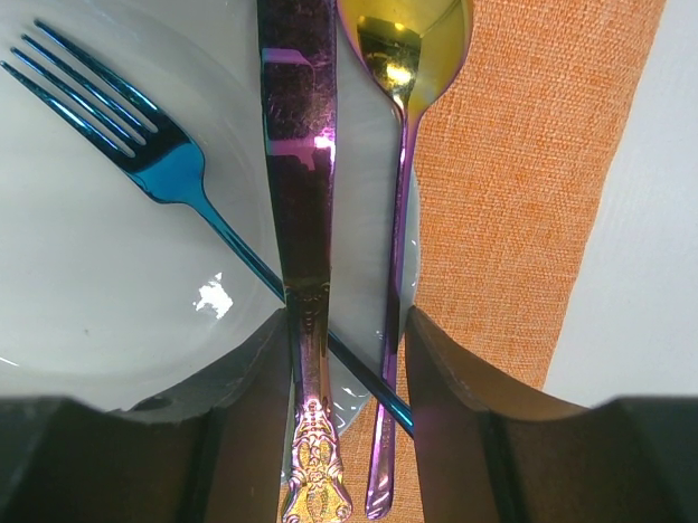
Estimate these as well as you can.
Which is the closer of the two, point (517, 302) or point (20, 289)?
point (20, 289)
Point (517, 349) vs point (150, 158): how much deeper into the scene is the first (cm)?
6.1
Could you tell me how far apart point (281, 112) and point (176, 260) really are (cm)?
7.0
